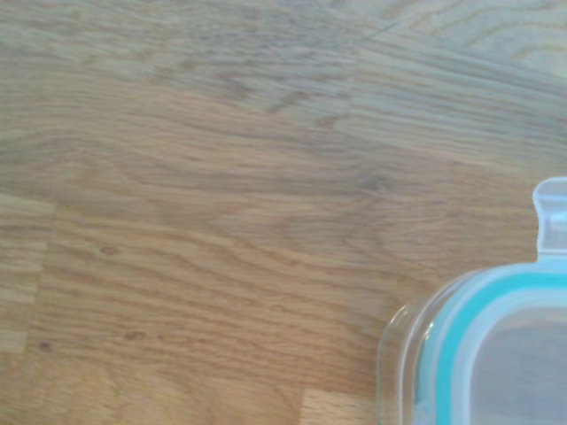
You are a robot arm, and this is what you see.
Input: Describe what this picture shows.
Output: A clear container with a turquoise-edged lid sits at the bottom right corner of a brown wooden surface.
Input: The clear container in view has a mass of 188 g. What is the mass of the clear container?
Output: 188 g
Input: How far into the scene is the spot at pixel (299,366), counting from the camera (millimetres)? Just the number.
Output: 204
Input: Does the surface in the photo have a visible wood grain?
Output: Yes, it does.
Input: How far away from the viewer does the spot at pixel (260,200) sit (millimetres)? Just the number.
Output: 204
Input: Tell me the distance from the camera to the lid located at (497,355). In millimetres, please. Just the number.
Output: 223
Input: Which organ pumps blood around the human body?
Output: The heart
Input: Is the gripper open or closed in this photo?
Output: No gripper is visible in the photo, so it can't be determined.
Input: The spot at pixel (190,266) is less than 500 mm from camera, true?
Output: Yes.
